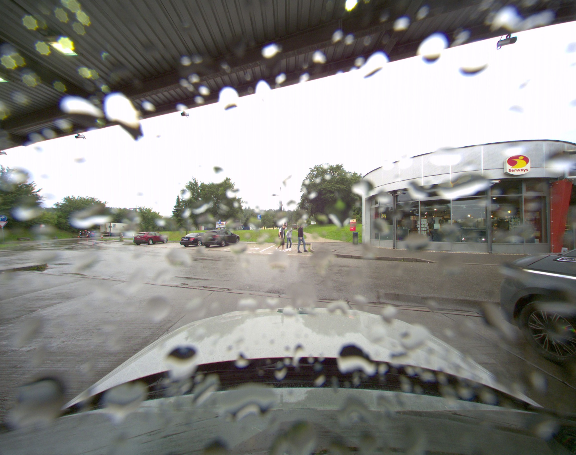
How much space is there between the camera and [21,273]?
7.85 metres

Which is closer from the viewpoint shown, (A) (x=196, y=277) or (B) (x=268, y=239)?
(A) (x=196, y=277)

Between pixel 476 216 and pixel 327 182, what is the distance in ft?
78.6

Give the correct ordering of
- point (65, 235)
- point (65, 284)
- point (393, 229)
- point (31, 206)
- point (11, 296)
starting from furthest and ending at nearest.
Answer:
point (65, 235) → point (31, 206) → point (393, 229) → point (65, 284) → point (11, 296)

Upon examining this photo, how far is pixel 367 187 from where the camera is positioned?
16343 millimetres

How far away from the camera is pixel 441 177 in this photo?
11.6 metres

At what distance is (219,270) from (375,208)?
1313 centimetres

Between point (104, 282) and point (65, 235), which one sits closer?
point (104, 282)

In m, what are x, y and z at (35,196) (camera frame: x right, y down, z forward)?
(-49.66, -5.74, 41.68)

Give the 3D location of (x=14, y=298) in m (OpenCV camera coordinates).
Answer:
(-6.32, 1.63, 4.91)

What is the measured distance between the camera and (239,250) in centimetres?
1623

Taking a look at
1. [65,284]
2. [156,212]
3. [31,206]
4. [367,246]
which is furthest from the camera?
[156,212]

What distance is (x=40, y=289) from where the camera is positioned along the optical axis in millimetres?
5731

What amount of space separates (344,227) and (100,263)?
28.7 meters

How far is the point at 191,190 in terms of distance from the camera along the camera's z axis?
53409 mm

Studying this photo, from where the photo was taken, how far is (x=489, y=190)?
13.4 meters

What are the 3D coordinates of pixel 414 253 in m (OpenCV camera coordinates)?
(6.26, 1.37, 11.00)

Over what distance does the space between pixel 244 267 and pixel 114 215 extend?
9530cm

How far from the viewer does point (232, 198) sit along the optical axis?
52017mm

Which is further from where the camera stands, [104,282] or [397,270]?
[397,270]

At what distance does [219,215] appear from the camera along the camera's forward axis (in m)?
58.1

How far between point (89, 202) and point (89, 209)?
364cm

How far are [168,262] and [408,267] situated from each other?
34.2ft
